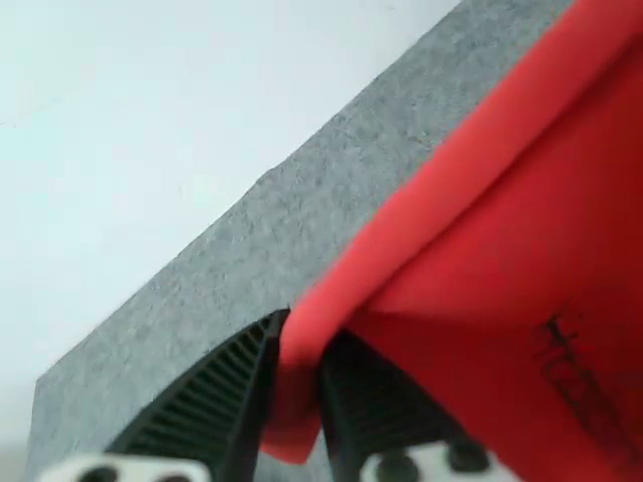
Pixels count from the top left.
> Quick one: depth of the spot at pixel (x=461, y=65)? Tell me briefly.
32.5 centimeters, roughly.
> Quick one: depth of the spot at pixel (x=173, y=22)? Tell me briefly.
29.7 centimeters, roughly.
> Quick one: depth of the spot at pixel (x=92, y=159)? Tell me briefly.
34.9 centimeters, roughly.
> Quick one: depth of the spot at pixel (x=44, y=189)? Tell me briefly.
35.5 centimeters, roughly.
> Quick one: depth of the spot at pixel (x=37, y=404)? Tell me briefly.
50.5 centimeters, roughly.
> Quick one: depth of the spot at pixel (x=315, y=358)? Tell me briefly.
11.9 centimeters, roughly.
> Need depth of the spot at pixel (x=184, y=47) from the camera. Tell me briefly.
31.0 centimeters from the camera.
> Give me the direct distance from the spot at pixel (x=44, y=189) to the spot at pixel (x=173, y=22). Tell me briefly.
Roughly 16.7 centimeters in a straight line.
